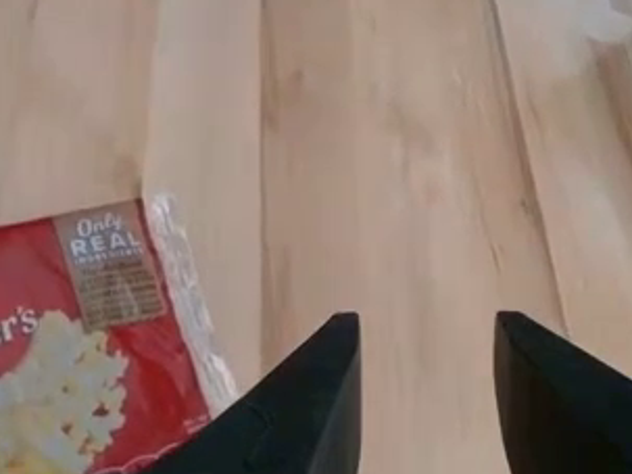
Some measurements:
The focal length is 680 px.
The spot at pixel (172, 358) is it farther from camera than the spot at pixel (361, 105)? no
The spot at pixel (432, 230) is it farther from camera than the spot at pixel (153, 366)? yes
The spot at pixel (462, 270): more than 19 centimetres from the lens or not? yes
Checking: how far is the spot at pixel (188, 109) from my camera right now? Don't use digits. twenty-eight centimetres
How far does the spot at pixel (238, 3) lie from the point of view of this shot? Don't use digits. thirty-two centimetres
